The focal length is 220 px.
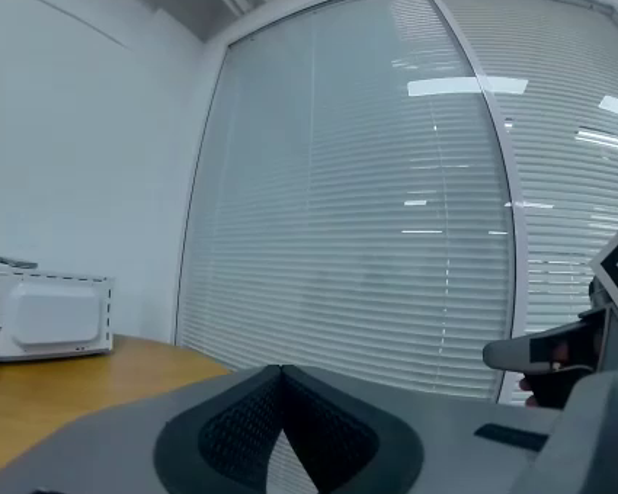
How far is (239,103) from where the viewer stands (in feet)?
2.725

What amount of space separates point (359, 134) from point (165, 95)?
1.050m

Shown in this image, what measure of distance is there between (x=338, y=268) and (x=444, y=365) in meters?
0.341

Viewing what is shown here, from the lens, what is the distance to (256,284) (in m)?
0.642

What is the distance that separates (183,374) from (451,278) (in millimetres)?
720

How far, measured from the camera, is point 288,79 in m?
0.743

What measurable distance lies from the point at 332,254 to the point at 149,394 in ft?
1.831

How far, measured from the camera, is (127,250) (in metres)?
0.717

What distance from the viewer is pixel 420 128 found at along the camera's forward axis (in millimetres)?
530

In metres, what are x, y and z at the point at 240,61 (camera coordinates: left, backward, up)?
(0.323, -0.903, 0.960)

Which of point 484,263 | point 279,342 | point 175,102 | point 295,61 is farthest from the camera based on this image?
point 175,102

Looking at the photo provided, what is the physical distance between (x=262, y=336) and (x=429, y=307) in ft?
1.488

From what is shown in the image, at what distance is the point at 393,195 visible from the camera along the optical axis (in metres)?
0.534

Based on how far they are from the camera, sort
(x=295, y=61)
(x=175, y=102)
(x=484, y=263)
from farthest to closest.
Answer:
(x=175, y=102), (x=295, y=61), (x=484, y=263)

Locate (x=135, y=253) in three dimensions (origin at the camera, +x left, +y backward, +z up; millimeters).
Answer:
(712, -743, -20)

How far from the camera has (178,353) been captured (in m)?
0.614

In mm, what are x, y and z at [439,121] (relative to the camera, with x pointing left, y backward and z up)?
(-356, -511, 338)

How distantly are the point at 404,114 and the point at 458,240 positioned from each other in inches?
14.75

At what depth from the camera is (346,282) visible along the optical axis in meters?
0.541

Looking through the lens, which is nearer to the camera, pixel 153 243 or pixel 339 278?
pixel 339 278

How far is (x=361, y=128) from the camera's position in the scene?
0.595 m

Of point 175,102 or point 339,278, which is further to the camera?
point 175,102

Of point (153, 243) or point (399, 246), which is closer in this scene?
point (399, 246)
